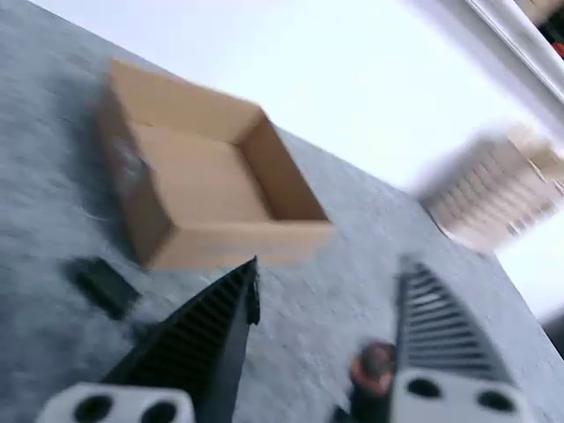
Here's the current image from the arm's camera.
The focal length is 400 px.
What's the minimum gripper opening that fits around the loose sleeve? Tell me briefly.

The width of the loose sleeve is 0.019m.

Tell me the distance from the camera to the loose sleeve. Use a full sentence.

From the viewpoint of this photo, the loose sleeve is 0.215m away.

